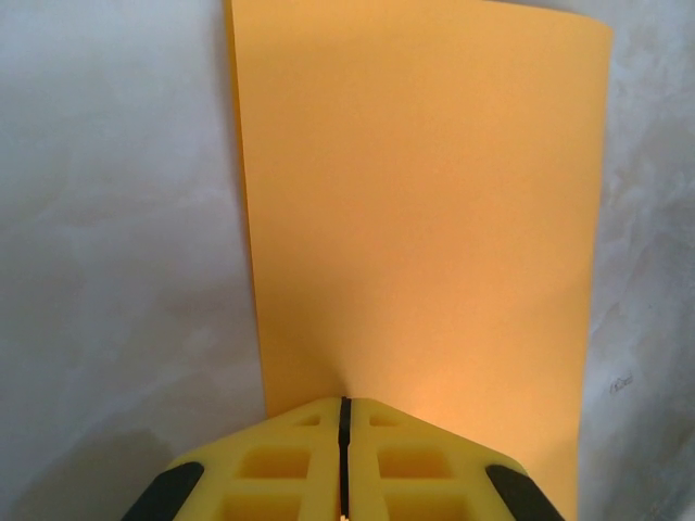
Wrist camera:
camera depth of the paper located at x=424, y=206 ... 9.7 cm
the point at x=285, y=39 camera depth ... 7.8 cm
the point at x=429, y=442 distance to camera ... 7.0 cm
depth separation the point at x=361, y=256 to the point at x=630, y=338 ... 5.8 cm
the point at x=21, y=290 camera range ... 6.4 cm
